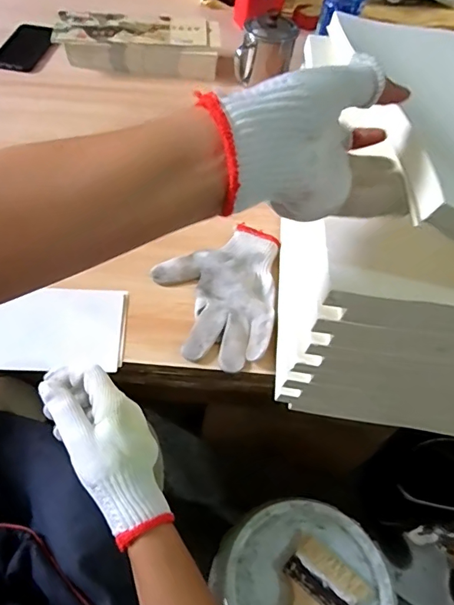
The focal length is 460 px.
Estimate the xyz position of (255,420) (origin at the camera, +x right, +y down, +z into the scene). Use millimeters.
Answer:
(65, 284, 1096)

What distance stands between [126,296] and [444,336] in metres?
0.329

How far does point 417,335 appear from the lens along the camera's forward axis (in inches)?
14.15

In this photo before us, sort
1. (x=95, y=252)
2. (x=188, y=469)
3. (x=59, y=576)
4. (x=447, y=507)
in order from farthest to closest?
1. (x=188, y=469)
2. (x=447, y=507)
3. (x=59, y=576)
4. (x=95, y=252)

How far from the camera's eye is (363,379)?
417mm

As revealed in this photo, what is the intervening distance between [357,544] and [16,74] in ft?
3.155

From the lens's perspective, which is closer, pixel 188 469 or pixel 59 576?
pixel 59 576

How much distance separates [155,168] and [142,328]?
0.969ft

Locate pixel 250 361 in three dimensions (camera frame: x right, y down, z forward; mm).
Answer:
(24, 64, 494)

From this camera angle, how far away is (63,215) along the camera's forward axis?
0.228m

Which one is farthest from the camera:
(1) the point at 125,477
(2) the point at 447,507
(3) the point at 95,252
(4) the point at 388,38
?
(2) the point at 447,507

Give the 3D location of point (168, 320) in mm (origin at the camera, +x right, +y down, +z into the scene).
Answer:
(-69, 22, 525)

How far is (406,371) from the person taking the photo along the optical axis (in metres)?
0.401

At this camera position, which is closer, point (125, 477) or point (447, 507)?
point (125, 477)

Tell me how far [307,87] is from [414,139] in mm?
407

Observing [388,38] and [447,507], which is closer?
[388,38]

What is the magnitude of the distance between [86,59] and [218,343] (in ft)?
1.909

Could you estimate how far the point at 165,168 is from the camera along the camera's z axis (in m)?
0.241

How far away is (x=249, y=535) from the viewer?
71.7 centimetres

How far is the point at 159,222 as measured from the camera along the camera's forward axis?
255mm

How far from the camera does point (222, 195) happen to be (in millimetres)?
254

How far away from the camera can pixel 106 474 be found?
1.132 feet

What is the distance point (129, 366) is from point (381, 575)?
51.9 cm
